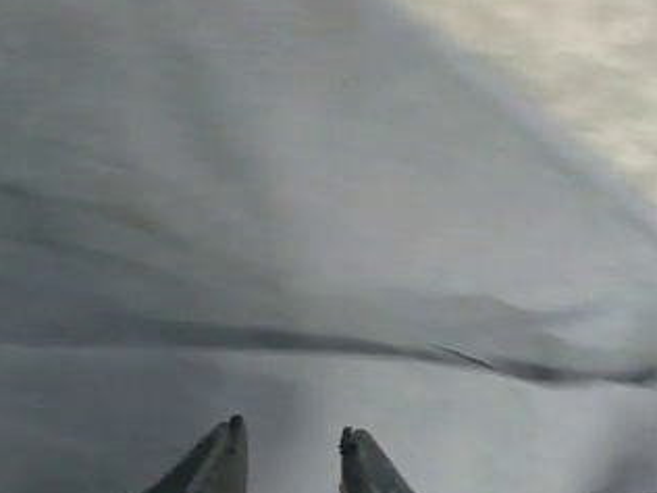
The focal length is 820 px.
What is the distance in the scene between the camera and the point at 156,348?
0.578ft

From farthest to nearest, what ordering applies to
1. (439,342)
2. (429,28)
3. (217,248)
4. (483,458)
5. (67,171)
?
(483,458) → (439,342) → (429,28) → (217,248) → (67,171)

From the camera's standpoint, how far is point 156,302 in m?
0.17

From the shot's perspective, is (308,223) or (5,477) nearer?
(5,477)

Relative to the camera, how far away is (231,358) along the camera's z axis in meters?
0.19

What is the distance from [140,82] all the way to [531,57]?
0.11m

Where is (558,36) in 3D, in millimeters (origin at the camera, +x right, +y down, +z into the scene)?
(61, -55, 225)

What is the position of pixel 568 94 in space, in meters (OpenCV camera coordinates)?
(0.067, -0.042, 0.235)

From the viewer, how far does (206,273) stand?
17.6cm

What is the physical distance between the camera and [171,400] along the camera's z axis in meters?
0.18

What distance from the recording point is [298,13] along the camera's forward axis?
0.18m

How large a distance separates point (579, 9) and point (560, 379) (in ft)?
0.37

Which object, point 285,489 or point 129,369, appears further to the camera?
point 285,489

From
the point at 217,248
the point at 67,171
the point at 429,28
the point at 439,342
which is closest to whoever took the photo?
the point at 67,171

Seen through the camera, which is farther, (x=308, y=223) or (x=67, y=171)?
(x=308, y=223)

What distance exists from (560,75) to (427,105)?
0.05 metres

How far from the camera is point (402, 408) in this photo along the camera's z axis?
227 mm

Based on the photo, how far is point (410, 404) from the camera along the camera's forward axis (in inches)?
9.01

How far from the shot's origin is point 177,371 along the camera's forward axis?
0.592 ft

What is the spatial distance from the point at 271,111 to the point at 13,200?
0.06 m

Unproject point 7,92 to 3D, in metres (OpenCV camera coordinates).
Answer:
(-0.056, -0.027, 0.145)

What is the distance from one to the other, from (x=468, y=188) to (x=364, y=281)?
0.04 m

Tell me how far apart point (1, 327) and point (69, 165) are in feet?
0.11
